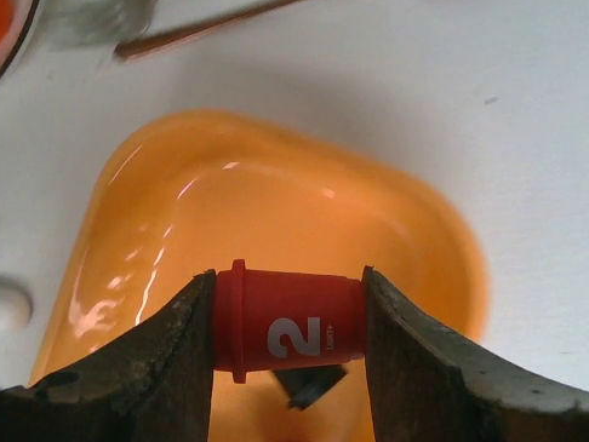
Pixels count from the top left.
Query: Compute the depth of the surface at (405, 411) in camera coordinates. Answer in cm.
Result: 9.8 centimeters
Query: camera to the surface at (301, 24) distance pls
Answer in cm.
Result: 24.4 centimeters
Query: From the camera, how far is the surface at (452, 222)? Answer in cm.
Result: 17.5 centimeters
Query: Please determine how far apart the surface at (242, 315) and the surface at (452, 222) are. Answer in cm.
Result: 9.0 centimeters
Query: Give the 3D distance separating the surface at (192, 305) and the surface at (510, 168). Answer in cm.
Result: 18.4 centimeters
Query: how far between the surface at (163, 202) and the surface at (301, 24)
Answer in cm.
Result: 11.7 centimeters
